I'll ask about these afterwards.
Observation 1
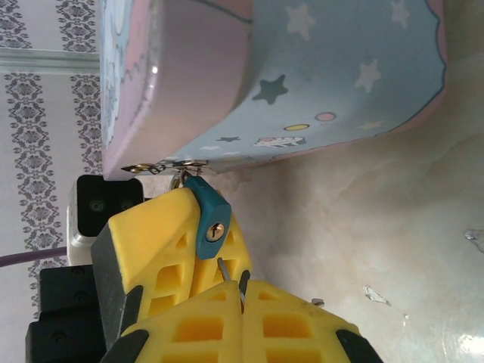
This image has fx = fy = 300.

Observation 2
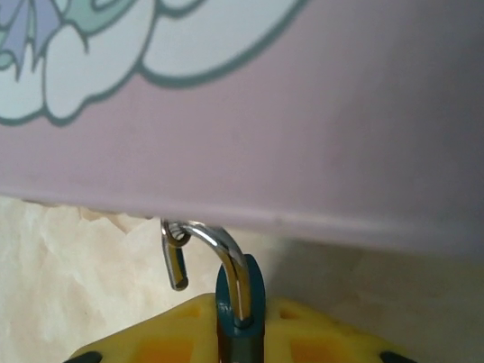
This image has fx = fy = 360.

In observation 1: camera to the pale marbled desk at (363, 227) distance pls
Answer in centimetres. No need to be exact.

12

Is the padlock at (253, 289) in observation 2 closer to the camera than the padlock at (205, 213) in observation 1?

yes

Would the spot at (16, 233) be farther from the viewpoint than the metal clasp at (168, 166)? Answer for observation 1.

yes

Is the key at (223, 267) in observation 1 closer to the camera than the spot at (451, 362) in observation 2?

no

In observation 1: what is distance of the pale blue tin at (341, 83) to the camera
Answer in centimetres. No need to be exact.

6

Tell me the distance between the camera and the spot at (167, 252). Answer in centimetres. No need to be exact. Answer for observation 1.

11

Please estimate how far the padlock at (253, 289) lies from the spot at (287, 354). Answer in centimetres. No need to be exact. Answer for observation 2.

2

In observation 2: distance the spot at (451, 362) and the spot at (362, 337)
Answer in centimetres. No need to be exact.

3

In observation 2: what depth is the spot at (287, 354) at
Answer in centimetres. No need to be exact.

6

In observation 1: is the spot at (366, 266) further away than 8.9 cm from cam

yes

